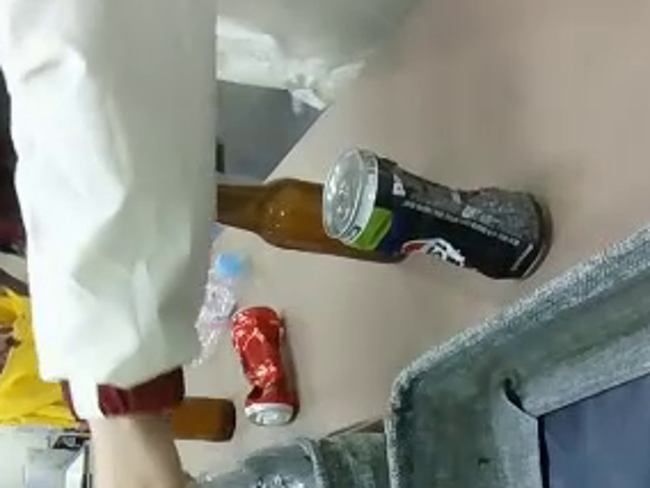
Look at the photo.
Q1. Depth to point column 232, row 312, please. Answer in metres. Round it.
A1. Roughly 1.03m.

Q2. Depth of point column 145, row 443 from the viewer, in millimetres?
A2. It's 525mm away.

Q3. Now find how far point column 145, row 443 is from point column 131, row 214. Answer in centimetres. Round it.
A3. The distance is about 15cm.

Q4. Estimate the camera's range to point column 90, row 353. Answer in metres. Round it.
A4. It's roughly 0.51m from the lens.

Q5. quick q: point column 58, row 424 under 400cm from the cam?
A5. yes

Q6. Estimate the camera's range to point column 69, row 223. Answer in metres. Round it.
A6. Around 0.51m.

